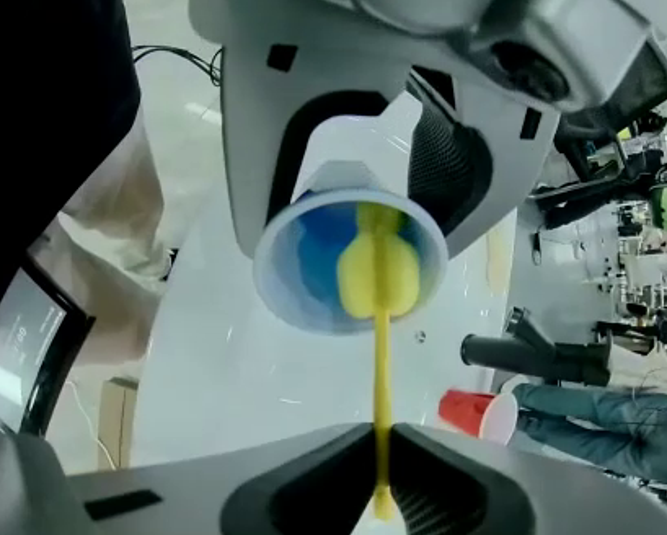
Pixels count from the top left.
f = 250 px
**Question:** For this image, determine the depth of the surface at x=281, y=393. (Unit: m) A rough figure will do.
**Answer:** about 0.21 meters

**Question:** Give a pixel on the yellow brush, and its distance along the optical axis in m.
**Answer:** x=382, y=367, 0.11 meters

